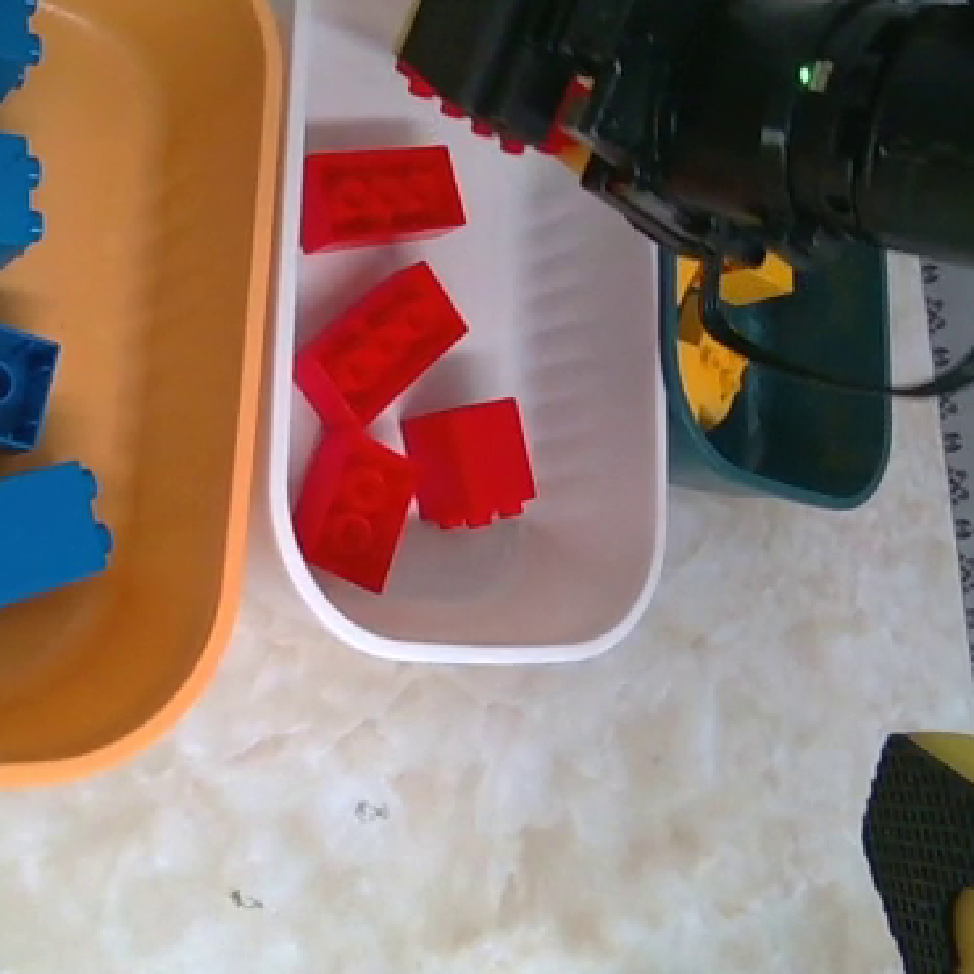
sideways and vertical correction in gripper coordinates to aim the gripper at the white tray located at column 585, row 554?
right: 7.8 cm, then down: 14.9 cm
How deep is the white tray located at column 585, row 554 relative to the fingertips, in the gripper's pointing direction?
25.3 cm
